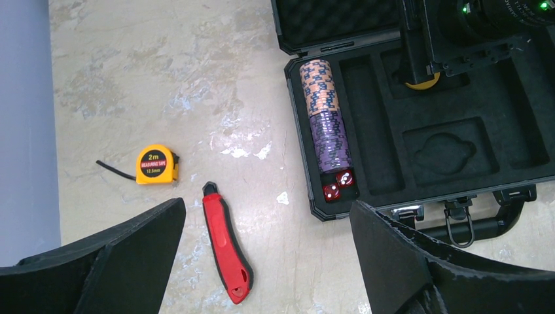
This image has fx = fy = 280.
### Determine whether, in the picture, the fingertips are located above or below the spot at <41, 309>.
Above.

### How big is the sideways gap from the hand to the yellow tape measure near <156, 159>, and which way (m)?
0.169 meters left.

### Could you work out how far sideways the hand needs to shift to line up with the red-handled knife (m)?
0.055 meters left.

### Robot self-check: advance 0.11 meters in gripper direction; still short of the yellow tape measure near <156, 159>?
Yes.

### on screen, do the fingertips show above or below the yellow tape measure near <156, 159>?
Below.

